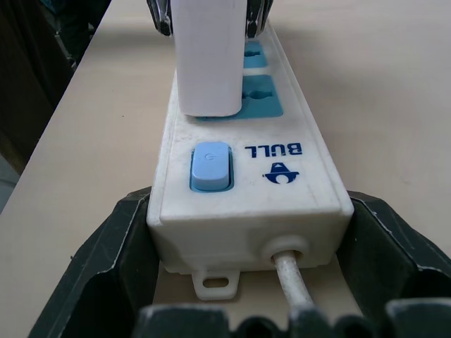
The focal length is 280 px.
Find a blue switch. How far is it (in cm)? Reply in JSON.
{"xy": [209, 165], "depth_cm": 7.9}
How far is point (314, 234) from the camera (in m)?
0.075
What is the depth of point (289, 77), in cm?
11.8
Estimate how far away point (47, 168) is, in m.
0.126
